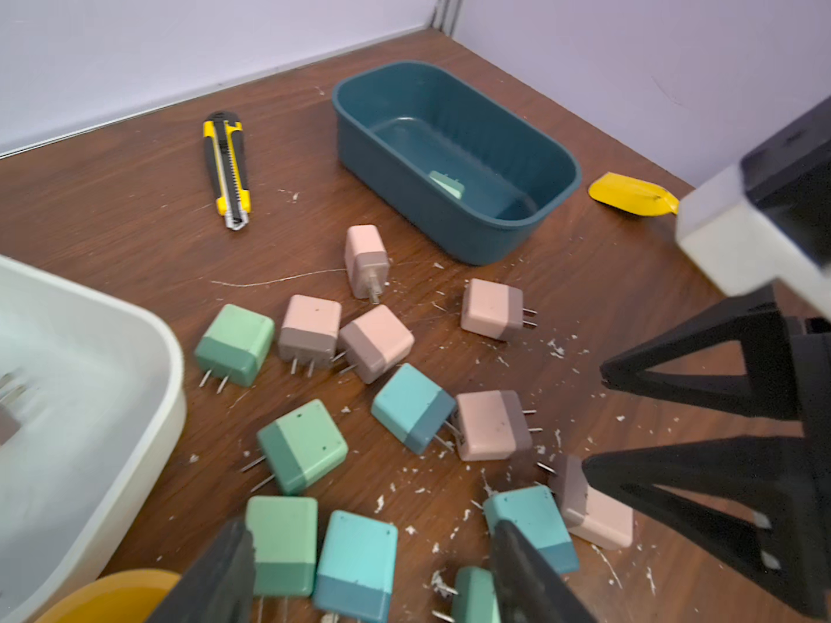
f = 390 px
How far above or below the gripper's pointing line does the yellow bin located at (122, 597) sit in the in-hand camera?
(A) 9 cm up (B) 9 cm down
(B) 9 cm down
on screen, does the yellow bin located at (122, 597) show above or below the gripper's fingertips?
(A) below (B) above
(A) below
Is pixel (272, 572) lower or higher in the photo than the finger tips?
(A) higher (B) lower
(B) lower
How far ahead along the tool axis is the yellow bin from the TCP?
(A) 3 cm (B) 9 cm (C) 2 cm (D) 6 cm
(A) 3 cm
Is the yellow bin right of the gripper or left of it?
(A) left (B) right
(A) left
